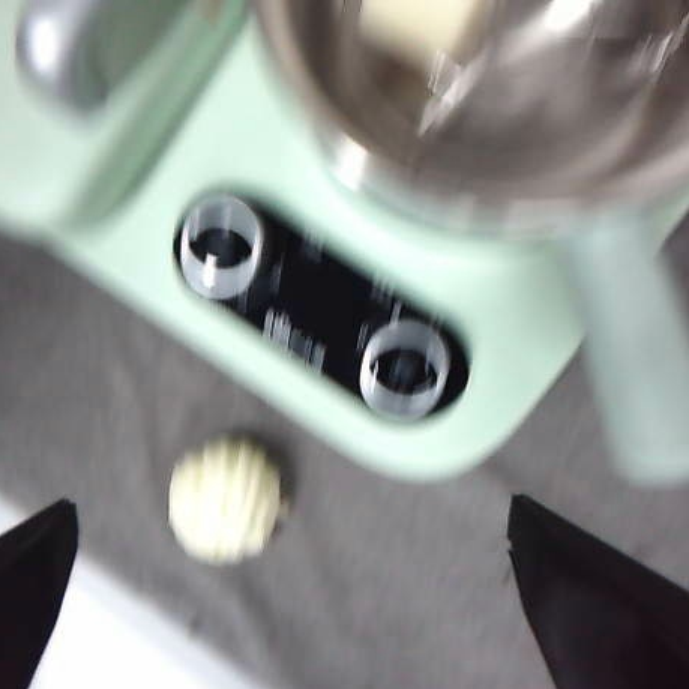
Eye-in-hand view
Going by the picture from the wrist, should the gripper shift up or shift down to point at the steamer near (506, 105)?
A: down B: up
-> B: up
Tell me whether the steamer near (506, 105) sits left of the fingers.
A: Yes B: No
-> B: No
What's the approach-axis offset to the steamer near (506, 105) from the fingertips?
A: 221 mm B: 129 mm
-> B: 129 mm
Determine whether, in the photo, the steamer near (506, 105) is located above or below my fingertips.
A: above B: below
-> A: above
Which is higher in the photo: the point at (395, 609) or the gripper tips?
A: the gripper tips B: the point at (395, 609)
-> A: the gripper tips
